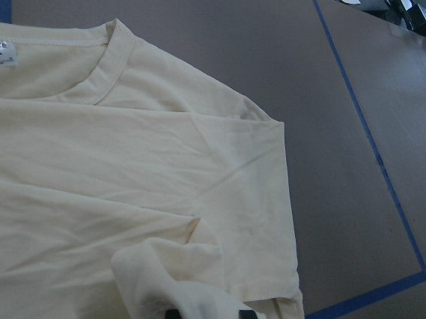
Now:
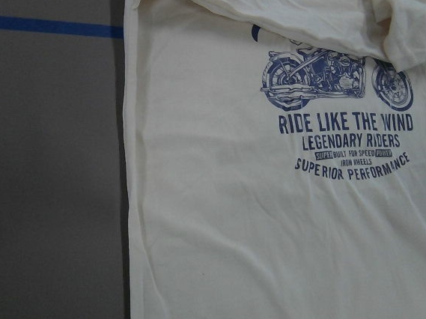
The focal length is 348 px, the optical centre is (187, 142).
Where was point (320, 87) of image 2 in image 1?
out of view
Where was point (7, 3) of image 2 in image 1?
out of view
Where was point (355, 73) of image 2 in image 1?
out of view
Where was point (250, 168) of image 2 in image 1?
out of view
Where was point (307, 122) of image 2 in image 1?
out of view
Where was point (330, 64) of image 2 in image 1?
out of view
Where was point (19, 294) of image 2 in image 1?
out of view
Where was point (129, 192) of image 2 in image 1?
out of view
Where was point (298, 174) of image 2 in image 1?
out of view
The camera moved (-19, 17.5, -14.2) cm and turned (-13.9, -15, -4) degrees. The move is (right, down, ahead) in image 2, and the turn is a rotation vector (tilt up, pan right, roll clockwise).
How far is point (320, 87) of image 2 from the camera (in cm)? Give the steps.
Match in image 1: out of view, so can't triangulate
Depth ≈ 32.2 cm
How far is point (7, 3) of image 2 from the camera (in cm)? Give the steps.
Match in image 1: out of view, so can't triangulate
Depth ≈ 25.2 cm
